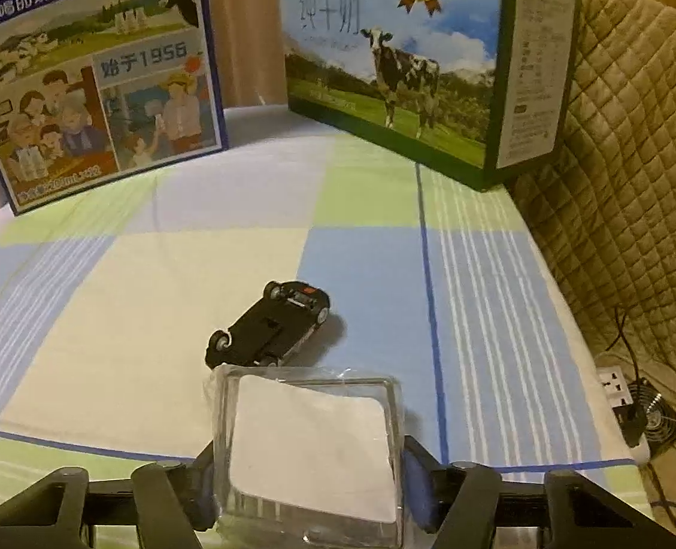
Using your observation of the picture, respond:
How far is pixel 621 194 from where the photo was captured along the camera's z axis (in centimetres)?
48.1

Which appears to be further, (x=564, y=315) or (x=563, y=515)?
(x=564, y=315)

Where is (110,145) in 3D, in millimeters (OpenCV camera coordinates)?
(-201, -122, 356)

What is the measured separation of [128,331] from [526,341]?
20.9 centimetres

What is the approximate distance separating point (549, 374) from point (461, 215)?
140 millimetres

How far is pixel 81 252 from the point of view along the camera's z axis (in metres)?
0.287

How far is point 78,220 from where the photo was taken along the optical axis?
1.071 feet

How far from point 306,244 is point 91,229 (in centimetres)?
17.6

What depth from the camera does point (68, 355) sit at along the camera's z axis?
0.210m

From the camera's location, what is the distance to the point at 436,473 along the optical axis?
0.093 m

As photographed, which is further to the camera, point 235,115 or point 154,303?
point 235,115

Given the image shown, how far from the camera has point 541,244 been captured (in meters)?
0.513

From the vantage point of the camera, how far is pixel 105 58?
1.013 feet

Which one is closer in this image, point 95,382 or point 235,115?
point 95,382

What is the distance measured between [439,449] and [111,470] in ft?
0.451

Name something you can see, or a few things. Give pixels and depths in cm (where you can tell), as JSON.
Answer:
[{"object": "small black toy car", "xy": [272, 330], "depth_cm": 19.3}, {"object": "clear plastic box", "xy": [311, 456]}, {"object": "quilted chair", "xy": [640, 163], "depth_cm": 45.9}, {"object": "power strip", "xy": [628, 402]}]

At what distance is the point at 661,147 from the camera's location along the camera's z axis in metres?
0.444

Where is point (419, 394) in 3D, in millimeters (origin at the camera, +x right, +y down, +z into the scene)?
(36, 52, 189)
